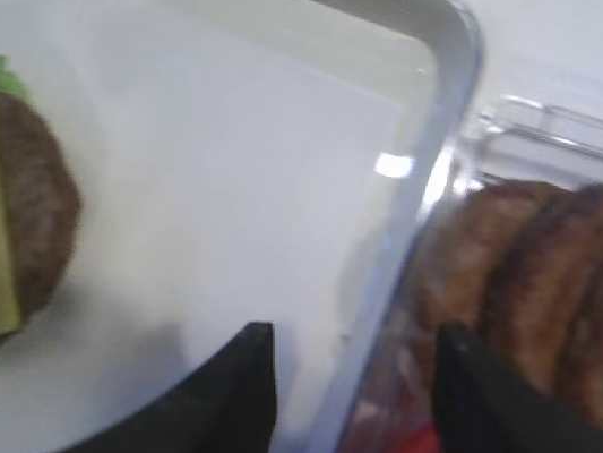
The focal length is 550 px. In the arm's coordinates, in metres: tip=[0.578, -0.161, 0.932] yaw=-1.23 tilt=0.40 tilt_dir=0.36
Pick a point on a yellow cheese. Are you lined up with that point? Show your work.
Yellow cheese: at (7, 315)
Spot straight below the gripper: (356, 319)
Error right in the picture ≈ -0.110 m
Error up in the picture ≈ 0.005 m
Picture right, in the arm's axes = (cos(yaw), sin(yaw)) = (cos(-1.23), sin(-1.23)) = (0.334, -0.942)
Picture up, in the arm's axes = (-sin(yaw), cos(yaw)) = (0.942, 0.334)
Move = error right * picture right + error up * picture up = -0.110 * (0.334, -0.942) + 0.005 * (0.942, 0.334) = (-0.032, 0.105) m
New position = tip + move = (0.578, -0.161) + (-0.032, 0.105) = (0.546, -0.056) m
Distance to move = sqrt((-0.032)^2 + 0.105^2) = 0.110 m
Lined up (within 0.02 m)? 0.110 >= 0.02, so no
